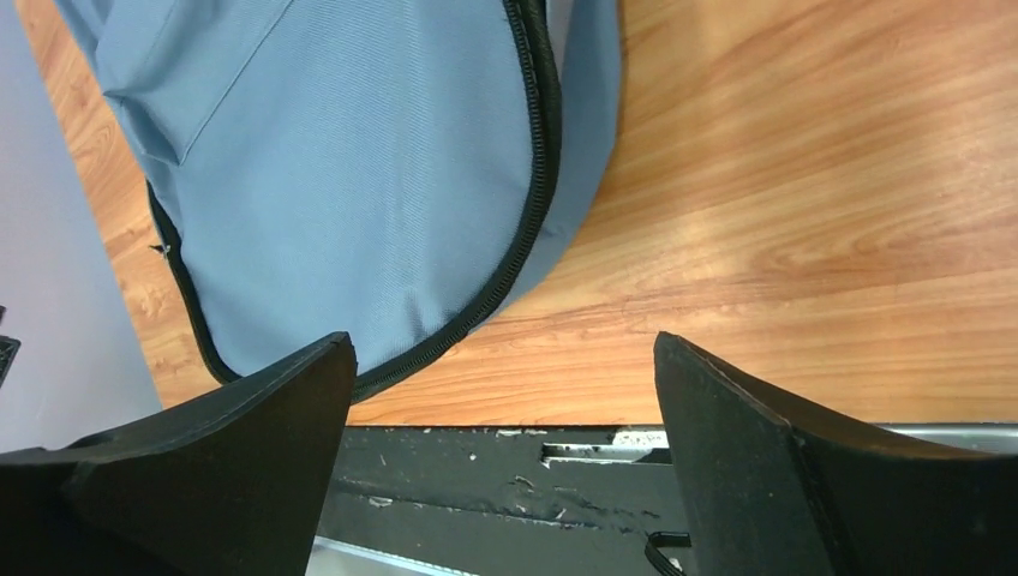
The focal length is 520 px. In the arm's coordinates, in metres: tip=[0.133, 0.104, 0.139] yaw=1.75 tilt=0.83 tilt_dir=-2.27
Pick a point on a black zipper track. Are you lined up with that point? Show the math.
Black zipper track: pixel (530, 229)
Going straight down, the gripper lands at: (649, 261)
Offset right in the picture ≈ -0.012 m
Offset up in the picture ≈ 0.027 m
Picture right, in the arm's axes = (cos(yaw), sin(yaw)) = (cos(1.75), sin(1.75)) = (-0.178, 0.984)
Picture up, in the arm's axes = (-sin(yaw), cos(yaw)) = (-0.984, -0.178)
Move = offset right × picture right + offset up × picture up = -0.012 × (-0.178, 0.984) + 0.027 × (-0.984, -0.178) = (-0.024, -0.017) m
New position = tip + move = (0.133, 0.104) + (-0.024, -0.017) = (0.109, 0.087) m
Distance to move = √((-0.024)² + (-0.017)²) = 0.029 m
Lined up (within 0.02 m)? 0.029 ≥ 0.02, so no
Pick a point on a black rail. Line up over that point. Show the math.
Black rail: pixel (504, 481)
Going straight down, the gripper lands at: (649, 261)
Offset right in the picture ≈ -0.089 m
Offset up in the picture ≈ -0.163 m
Picture right, in the arm's axes = (cos(yaw), sin(yaw)) = (cos(1.75), sin(1.75)) = (-0.178, 0.984)
Picture up, in the arm's axes = (-sin(yaw), cos(yaw)) = (-0.984, -0.178)
Move = offset right × picture right + offset up × picture up = -0.089 × (-0.178, 0.984) + (-0.163) × (-0.984, -0.178) = (0.176, -0.059) m
New position = tip + move = (0.133, 0.104) + (0.176, -0.059) = (0.309, 0.045) m
Distance to move = √(0.176² + (-0.059)²) = 0.186 m
Lined up before the move (within 0.02 m)? 0.186 ≥ 0.02, so no
